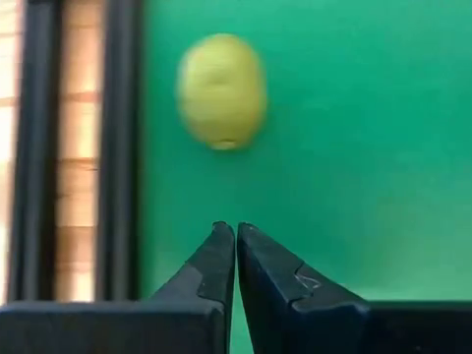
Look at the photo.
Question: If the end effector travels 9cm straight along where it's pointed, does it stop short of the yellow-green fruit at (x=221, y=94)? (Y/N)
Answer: N

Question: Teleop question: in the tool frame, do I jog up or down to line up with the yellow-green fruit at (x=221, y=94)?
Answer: up

